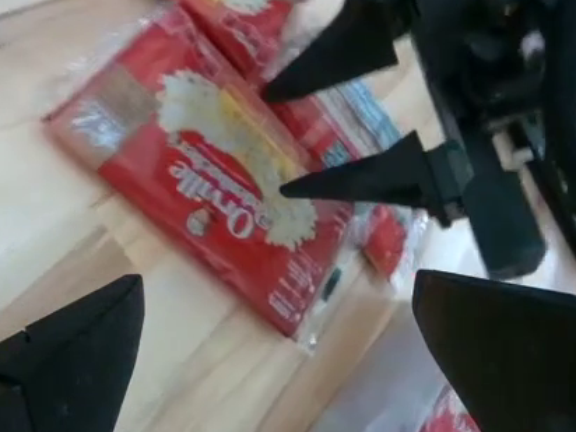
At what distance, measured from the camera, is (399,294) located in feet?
1.15

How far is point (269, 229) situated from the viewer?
25.2 centimetres

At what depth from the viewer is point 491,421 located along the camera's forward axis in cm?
8.4

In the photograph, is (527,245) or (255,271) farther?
(255,271)

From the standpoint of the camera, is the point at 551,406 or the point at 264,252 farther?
the point at 264,252

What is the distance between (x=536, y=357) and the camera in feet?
0.24

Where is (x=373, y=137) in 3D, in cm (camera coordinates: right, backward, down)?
(6.2, -34.7, -5.8)

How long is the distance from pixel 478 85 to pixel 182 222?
14.7cm

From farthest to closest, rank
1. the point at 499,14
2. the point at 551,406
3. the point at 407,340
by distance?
the point at 407,340 > the point at 499,14 > the point at 551,406

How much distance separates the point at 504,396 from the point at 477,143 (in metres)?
0.15

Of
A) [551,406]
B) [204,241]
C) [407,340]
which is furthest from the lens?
[407,340]

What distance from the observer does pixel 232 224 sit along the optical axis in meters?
0.24

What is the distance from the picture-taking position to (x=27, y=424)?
5.7 cm

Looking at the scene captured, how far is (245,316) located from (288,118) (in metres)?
0.12

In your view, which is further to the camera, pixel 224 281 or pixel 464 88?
pixel 224 281

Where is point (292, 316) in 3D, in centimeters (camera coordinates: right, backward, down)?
(0.2, -26.2, 5.8)

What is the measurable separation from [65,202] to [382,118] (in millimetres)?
253

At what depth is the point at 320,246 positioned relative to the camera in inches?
10.80

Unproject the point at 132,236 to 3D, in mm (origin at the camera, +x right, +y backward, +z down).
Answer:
(-76, -212, 10)

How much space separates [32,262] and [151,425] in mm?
90

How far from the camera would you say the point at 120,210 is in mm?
211

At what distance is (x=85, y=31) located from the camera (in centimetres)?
21.9

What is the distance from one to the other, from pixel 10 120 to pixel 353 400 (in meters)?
0.23
